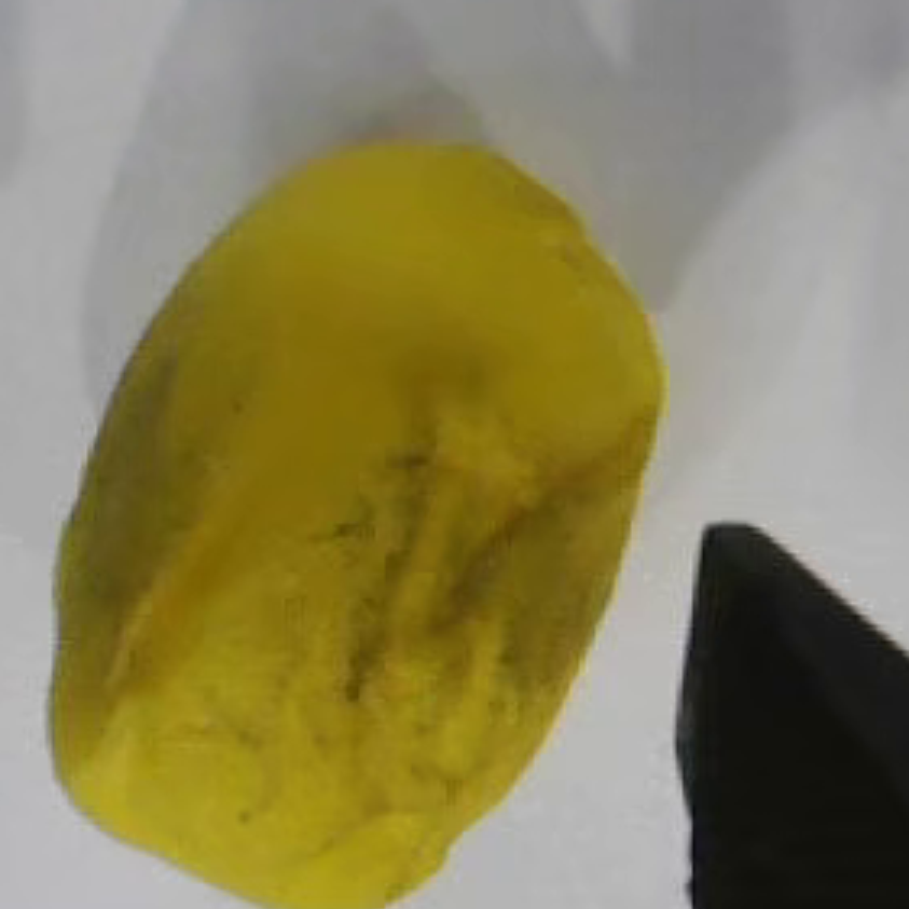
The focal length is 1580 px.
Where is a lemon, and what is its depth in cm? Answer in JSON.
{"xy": [354, 528], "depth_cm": 12.5}
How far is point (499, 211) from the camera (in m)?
0.140
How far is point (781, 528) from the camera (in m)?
0.172
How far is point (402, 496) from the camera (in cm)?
12.5
